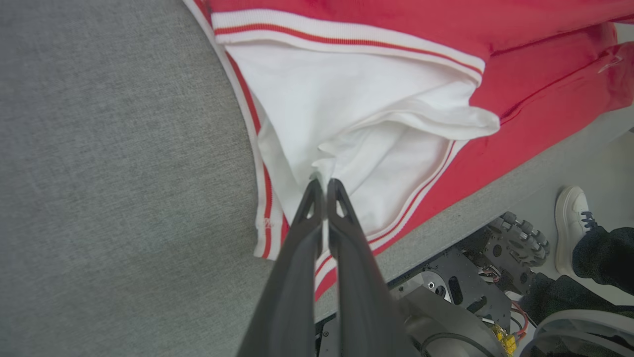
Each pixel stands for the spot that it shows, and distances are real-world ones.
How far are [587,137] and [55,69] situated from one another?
452 millimetres

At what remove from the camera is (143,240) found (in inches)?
5.18

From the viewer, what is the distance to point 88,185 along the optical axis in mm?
122

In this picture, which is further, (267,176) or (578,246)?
(578,246)

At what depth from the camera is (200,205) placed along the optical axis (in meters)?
0.139

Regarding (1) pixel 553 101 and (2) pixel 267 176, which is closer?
(2) pixel 267 176

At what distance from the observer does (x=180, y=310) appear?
142 millimetres

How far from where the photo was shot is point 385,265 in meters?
0.190

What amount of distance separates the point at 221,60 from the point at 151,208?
0.092 m

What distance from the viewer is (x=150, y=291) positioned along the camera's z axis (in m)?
0.135

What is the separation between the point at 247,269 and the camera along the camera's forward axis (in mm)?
151

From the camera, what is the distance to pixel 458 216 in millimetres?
210

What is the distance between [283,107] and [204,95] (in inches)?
1.79

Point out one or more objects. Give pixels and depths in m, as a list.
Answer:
- white sleeve [346,99]: 0.137 m

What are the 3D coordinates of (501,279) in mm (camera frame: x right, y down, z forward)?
(404, 241, 516)

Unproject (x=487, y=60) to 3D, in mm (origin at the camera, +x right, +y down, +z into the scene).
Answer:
(123, -79, 172)

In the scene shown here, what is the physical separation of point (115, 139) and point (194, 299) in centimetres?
10.2

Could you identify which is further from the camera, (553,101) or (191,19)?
(553,101)
